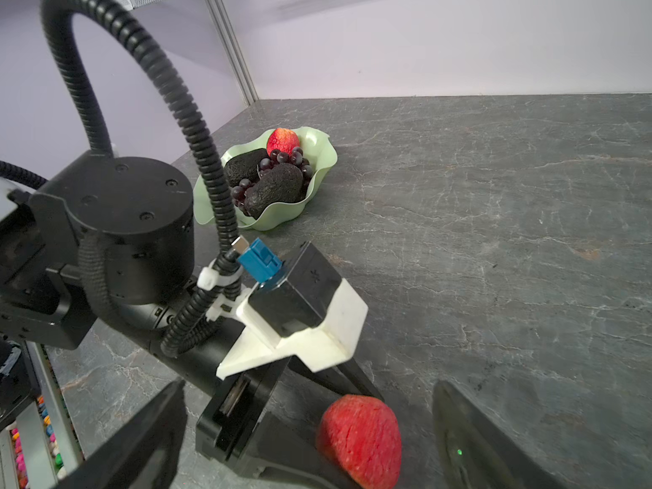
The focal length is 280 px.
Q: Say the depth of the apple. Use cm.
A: Approximately 17.2 centimetres.
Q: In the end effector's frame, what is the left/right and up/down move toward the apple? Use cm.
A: Right 3.4 centimetres, down 9.1 centimetres.
